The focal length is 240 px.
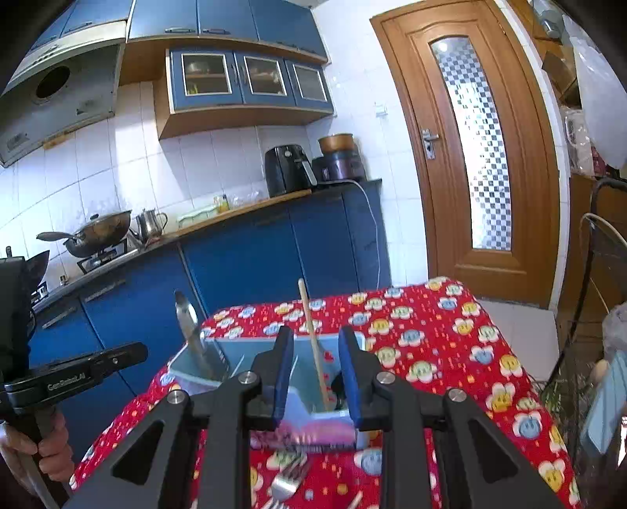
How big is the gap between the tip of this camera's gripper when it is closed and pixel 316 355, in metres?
0.088

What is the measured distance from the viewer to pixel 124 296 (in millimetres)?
548

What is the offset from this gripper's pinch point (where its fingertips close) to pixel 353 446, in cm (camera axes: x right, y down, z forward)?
(3.7, 13.2, 5.7)

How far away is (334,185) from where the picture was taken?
1.317 meters

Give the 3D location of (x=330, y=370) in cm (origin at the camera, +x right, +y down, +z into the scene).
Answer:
(1.6, 9.5, 21.9)

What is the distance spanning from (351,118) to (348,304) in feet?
4.685

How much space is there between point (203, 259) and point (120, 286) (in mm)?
295

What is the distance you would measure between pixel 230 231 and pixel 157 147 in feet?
2.452

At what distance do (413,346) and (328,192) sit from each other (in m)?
0.947

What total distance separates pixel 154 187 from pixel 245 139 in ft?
2.100

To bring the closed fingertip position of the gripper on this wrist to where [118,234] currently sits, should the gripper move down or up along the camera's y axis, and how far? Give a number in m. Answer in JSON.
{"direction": "up", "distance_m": 0.177}

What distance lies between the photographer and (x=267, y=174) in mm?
1265

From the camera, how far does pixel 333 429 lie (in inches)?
6.86

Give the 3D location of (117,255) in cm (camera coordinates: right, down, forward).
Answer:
(-75.7, -6.4, 69.4)

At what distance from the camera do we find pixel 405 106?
108.8 cm

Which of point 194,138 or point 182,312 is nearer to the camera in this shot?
point 182,312

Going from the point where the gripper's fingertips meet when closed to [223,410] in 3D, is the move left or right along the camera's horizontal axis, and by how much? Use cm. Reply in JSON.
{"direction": "left", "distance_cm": 2.9}

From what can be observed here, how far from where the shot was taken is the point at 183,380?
0.189 m

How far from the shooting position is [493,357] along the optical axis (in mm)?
231

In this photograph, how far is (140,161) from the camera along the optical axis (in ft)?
2.901

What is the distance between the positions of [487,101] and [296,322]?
1.409m

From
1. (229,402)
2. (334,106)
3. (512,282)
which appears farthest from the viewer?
(334,106)

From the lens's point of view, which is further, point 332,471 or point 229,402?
point 332,471

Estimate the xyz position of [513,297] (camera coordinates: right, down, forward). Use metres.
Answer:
(1.184, 0.151, 1.064)

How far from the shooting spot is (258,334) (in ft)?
1.408

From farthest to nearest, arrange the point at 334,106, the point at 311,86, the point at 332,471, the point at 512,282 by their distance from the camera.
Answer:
the point at 334,106 > the point at 311,86 > the point at 512,282 > the point at 332,471

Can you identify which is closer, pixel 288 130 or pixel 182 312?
pixel 182 312
